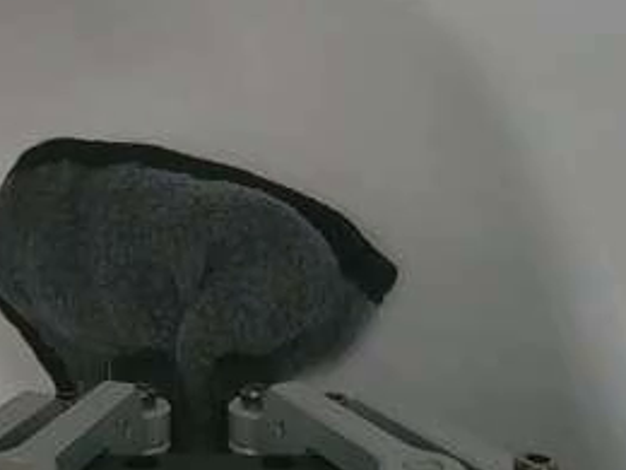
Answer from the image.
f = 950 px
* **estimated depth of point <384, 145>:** 22.7 cm.
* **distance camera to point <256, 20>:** 24.1 cm.
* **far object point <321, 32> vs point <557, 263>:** Point <321, 32>.
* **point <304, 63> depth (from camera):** 23.8 cm.
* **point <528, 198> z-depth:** 21.0 cm.
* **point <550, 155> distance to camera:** 21.7 cm.
